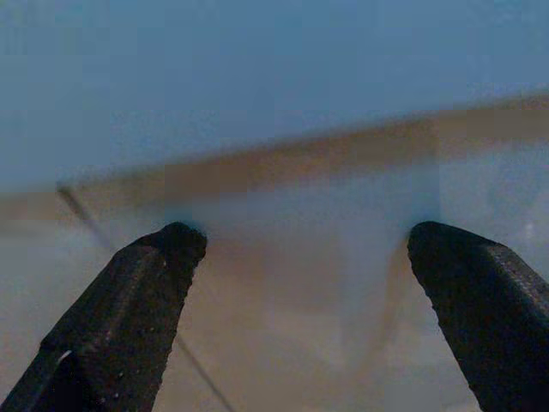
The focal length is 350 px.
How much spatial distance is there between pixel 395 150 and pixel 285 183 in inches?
1.14

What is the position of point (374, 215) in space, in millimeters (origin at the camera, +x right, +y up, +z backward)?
(29, -3, -101)

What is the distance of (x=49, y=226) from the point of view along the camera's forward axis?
103mm

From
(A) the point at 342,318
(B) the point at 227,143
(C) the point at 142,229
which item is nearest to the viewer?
(B) the point at 227,143

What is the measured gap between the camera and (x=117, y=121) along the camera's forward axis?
7.4cm

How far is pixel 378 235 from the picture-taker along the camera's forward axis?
106 millimetres

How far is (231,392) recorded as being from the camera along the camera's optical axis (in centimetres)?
17.7

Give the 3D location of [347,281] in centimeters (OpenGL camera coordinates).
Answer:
(2.5, -2.5, -11.7)

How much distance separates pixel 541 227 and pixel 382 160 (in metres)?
0.05

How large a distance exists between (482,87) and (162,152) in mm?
72

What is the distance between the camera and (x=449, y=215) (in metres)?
0.09

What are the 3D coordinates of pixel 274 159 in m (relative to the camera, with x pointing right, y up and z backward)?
(0.000, 0.011, -0.085)

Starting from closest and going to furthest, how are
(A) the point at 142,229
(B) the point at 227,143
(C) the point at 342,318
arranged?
1. (B) the point at 227,143
2. (A) the point at 142,229
3. (C) the point at 342,318

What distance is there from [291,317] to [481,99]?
0.308 ft

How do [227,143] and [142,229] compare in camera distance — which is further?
[142,229]

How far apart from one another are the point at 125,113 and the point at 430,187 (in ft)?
0.26

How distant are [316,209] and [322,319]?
0.175 feet

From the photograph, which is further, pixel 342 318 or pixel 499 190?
pixel 342 318

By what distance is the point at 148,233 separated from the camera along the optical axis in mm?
104

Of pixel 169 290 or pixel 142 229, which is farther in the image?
pixel 142 229

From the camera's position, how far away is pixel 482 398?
68 mm

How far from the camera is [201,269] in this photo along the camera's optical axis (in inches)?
4.52

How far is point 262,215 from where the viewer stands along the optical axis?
0.10 metres
